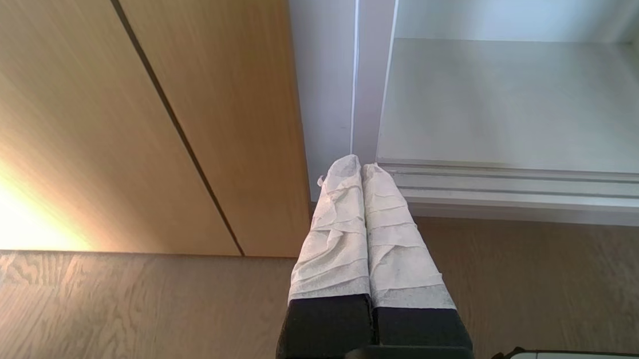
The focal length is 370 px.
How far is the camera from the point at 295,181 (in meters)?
0.56

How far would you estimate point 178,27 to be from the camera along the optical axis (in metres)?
0.36

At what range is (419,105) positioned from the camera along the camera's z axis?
3.192ft

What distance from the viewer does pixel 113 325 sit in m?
0.75

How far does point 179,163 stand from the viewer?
1.760 ft

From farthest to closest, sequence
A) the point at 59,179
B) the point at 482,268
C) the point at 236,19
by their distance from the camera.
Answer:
the point at 482,268 > the point at 59,179 > the point at 236,19

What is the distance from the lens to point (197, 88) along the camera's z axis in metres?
0.42

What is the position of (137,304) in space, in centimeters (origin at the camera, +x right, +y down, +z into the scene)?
(-38.1, 26.3, 76.9)

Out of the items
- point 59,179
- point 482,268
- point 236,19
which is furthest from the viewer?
point 482,268

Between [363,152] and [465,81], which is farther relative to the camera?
[465,81]

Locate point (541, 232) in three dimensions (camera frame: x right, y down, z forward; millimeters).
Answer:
(507, 121, 840)

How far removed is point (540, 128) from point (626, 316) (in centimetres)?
44.9

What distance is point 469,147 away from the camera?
89.2 centimetres

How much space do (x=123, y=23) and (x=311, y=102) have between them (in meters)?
0.28

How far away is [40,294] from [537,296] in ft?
3.44

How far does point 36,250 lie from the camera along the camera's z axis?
0.84m

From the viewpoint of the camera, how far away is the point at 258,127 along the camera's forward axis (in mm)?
467

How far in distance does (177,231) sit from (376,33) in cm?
50.8

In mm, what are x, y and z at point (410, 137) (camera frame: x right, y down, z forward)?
(222, -103, 914)

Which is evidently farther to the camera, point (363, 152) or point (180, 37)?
point (363, 152)

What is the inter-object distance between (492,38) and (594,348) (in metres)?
0.86

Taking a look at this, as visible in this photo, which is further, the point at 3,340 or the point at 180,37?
the point at 3,340

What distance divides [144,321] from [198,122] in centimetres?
50.5
